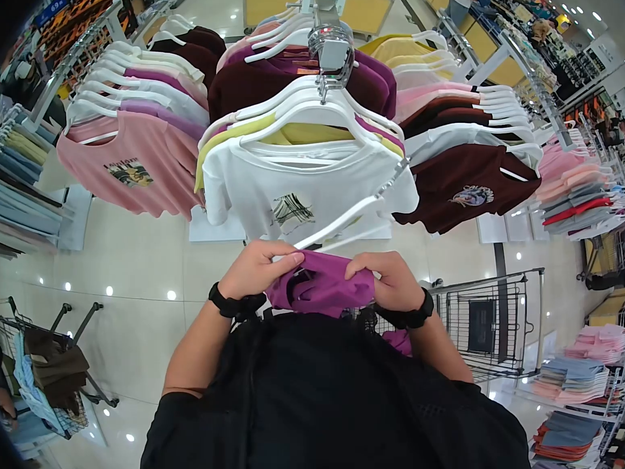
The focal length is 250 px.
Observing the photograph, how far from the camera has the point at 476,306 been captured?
3.186ft

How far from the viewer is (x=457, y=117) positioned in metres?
0.494

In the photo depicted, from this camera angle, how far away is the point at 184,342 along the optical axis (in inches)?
13.52

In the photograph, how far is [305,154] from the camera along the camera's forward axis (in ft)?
1.398

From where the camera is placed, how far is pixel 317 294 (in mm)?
382

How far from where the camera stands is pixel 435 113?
0.524m

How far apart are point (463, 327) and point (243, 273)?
117.7 cm

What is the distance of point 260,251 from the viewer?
1.182 feet

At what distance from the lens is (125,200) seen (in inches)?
28.28

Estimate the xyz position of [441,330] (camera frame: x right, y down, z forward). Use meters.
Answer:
(0.210, 0.158, 0.345)

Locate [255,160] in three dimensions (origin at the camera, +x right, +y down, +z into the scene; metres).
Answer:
(-0.100, -0.126, 0.407)

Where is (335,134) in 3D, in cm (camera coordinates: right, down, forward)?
(3.8, -17.6, 41.2)

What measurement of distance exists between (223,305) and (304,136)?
12.03 inches

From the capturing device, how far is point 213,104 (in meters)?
0.497

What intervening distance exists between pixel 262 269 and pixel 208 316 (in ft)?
0.383

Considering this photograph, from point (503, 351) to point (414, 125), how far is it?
89.02 inches

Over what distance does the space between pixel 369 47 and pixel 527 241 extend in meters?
2.344
